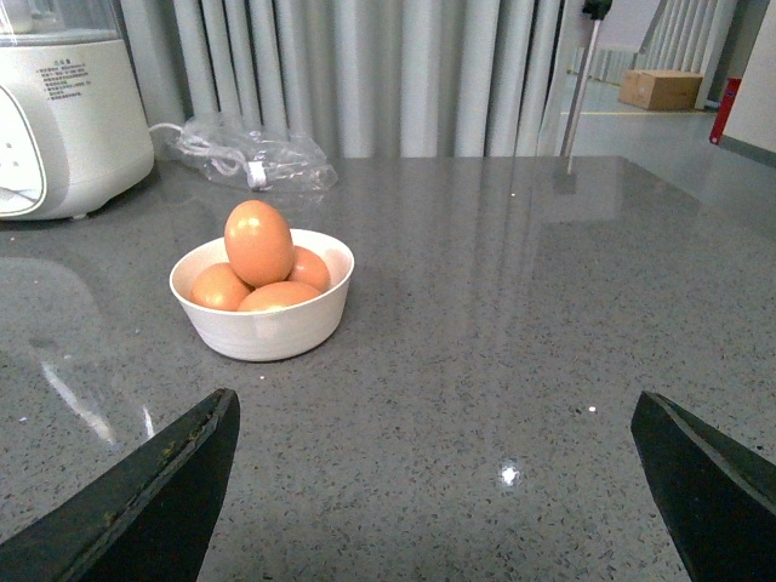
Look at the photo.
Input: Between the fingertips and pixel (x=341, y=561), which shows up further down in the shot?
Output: pixel (x=341, y=561)
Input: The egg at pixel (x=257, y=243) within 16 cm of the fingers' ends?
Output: no
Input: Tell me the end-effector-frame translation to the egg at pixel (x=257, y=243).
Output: 9.0 cm to the left, 5.2 cm down, 20.1 cm forward
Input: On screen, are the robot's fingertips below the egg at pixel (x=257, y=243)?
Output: yes
